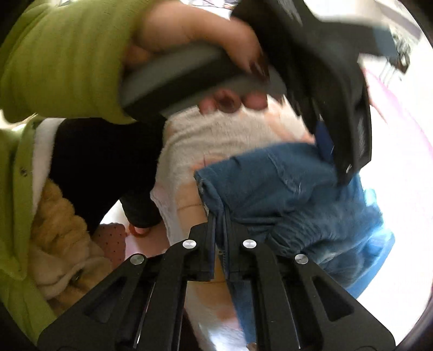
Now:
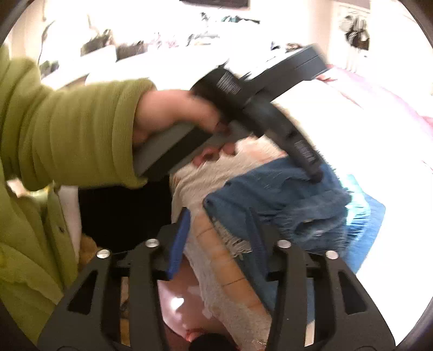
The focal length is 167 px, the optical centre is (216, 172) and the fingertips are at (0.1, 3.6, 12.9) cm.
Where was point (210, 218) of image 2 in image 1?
[199, 193]
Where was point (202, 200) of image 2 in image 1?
[195, 165]
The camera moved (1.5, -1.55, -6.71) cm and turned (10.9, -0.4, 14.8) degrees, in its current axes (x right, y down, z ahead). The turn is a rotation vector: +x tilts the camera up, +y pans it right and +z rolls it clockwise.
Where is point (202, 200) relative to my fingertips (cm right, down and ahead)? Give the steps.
In image 1: (195, 165)
Lens distortion: small
Corrected for the turn = (195, 165) rotated by (-10.9, 0.4, -14.8) degrees = (199, 202)
Shift in x = 199 - 202 = -3 px, too small to triangulate
Estimated depth ≈ 24.3 cm
Right of the camera = (x - centre x) · depth / focal length = (202 - 216) · 24.3 / 167 = -2.0 cm
Down from the camera = (y - centre y) · depth / focal length = (200 - 172) · 24.3 / 167 = 4.1 cm
From the fingertips = (right, down, depth) - fingertips = (-2.0, 4.1, 24.3) - (0.1, 3.6, 12.9) = (-2.1, 0.5, 11.4) cm
If I closed now, would that point be between the fingertips? no
